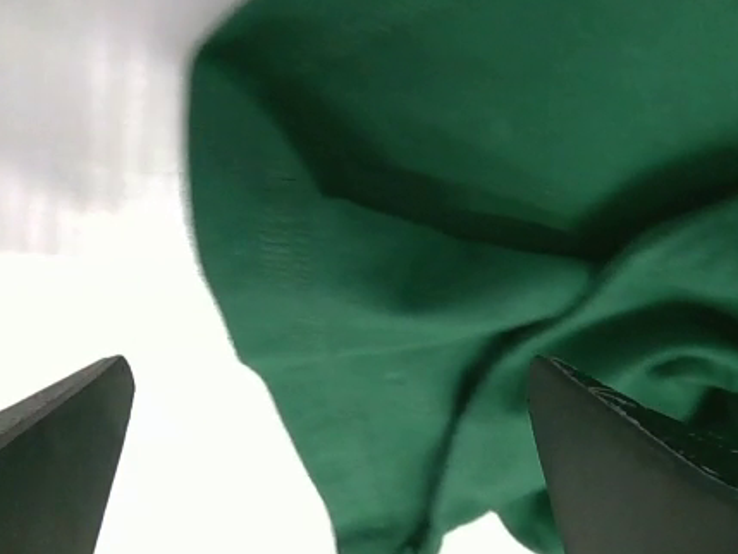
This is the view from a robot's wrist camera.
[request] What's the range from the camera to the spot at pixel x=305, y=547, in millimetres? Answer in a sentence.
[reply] Along the camera's viewing axis, the spot at pixel x=305, y=547 is 286 millimetres out.
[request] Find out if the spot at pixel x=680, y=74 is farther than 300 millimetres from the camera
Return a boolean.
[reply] false
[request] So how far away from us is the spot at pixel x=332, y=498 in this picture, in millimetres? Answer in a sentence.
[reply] The picture puts the spot at pixel x=332, y=498 at a depth of 248 millimetres.
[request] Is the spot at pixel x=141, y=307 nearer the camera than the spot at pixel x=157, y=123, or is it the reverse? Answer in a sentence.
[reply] When the spot at pixel x=141, y=307 and the spot at pixel x=157, y=123 are compared by distance to the camera, the closer is the spot at pixel x=157, y=123.
